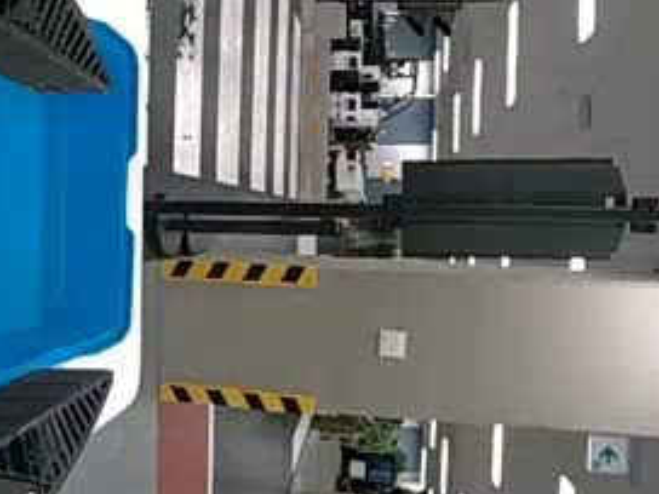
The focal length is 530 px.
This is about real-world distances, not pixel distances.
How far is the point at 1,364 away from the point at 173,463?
2737 mm

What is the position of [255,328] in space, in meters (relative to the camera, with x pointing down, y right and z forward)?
(0.397, -0.369, 2.590)

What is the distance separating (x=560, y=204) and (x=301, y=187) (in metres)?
5.585

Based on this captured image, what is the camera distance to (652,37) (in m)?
3.296

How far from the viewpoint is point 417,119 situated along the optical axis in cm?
1055.3

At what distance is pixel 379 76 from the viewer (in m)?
9.660

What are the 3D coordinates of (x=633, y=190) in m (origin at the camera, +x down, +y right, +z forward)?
(-0.372, 1.954, 3.486)

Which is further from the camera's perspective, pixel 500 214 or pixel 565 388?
pixel 565 388

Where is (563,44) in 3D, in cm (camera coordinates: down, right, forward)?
(-187.8, 215.2, 490.7)

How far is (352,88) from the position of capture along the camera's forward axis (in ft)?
31.751

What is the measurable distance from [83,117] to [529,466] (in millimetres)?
5658

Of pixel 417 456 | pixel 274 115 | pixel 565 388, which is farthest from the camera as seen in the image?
pixel 417 456

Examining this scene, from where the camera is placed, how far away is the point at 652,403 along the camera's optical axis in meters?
2.422

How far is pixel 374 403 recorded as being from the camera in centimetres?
254.7

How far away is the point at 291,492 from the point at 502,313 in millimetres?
4965

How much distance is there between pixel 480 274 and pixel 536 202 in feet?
2.719

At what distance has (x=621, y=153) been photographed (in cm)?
368.3

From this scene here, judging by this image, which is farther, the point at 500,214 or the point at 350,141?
the point at 350,141

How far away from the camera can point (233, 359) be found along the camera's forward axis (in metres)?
2.605

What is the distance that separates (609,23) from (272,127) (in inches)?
112.57

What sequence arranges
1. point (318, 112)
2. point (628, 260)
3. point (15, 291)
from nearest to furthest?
point (15, 291) → point (628, 260) → point (318, 112)

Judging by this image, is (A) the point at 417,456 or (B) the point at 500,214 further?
(A) the point at 417,456

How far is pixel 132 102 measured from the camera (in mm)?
558
